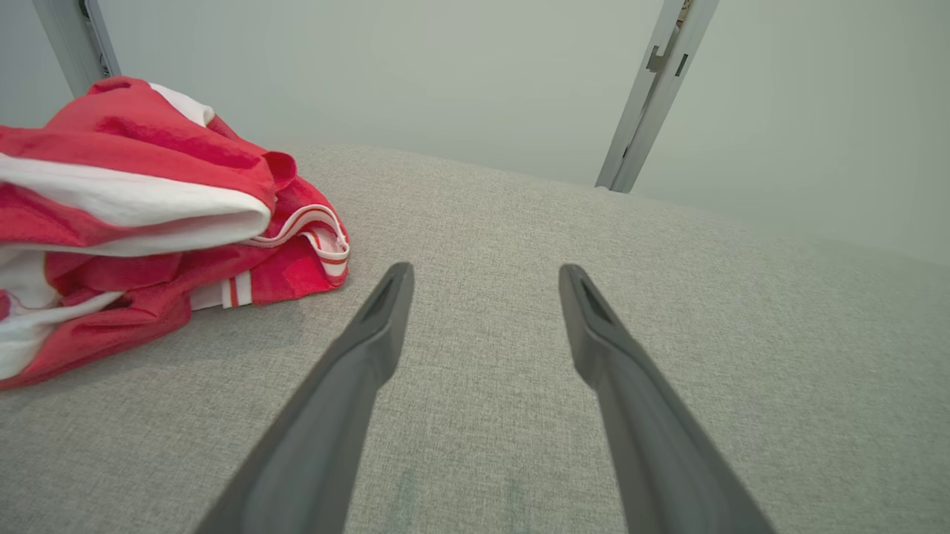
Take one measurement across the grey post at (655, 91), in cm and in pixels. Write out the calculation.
Physical span ≈ 7.8 cm
Edges: (633, 82), (674, 100)
Span in the image = √((674 - 633)² + (100 - 82)²) = 45 px
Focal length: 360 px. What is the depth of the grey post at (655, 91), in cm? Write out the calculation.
Distance from the camera = focal length × physical span / span in the image = 360 × 7.8 / 45 = 62.4 cm
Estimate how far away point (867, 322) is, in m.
0.29
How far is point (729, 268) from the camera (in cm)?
31.8
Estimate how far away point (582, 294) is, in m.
0.09
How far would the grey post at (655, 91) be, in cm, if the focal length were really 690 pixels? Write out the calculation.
Distance from the camera = focal length × physical span / span in the image = 690 × 7.8 / 45 = 119.6 cm
